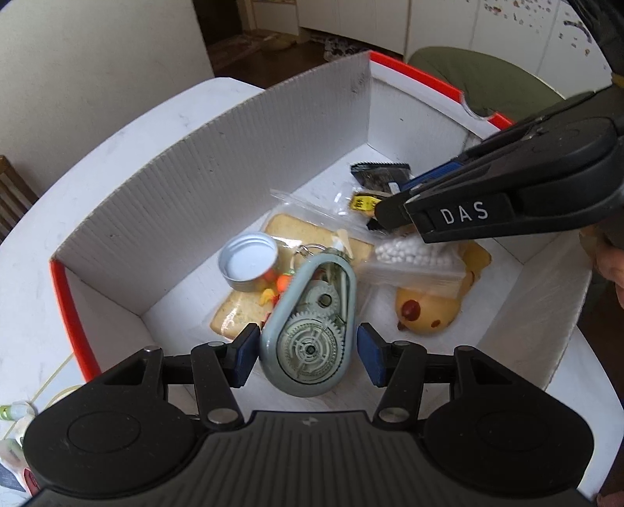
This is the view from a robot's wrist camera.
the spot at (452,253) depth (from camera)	147 mm
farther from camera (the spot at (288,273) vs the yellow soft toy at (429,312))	The spot at (288,273)
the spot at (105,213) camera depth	139 mm
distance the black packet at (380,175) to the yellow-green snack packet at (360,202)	52 mm
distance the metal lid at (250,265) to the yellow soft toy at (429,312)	115 mm
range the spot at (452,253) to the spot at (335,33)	2299 mm
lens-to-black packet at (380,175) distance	230 mm
